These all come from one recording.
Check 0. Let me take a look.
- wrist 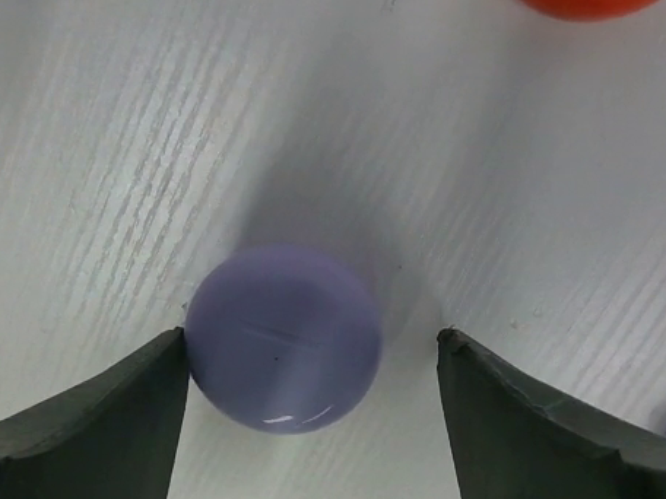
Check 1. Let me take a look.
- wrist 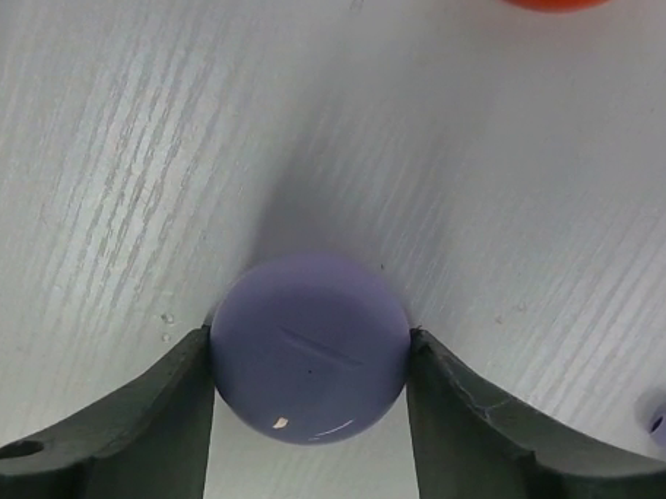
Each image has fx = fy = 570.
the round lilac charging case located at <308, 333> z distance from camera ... 12.9 centimetres.
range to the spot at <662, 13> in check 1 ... 13.2 centimetres.
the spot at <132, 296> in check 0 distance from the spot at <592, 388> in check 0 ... 12.7 centimetres.
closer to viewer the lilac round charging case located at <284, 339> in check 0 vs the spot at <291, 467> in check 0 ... The lilac round charging case located at <284, 339> in check 0.
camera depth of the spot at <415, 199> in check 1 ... 14.1 centimetres.
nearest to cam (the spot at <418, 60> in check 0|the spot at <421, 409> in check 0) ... The spot at <418, 60> in check 0.
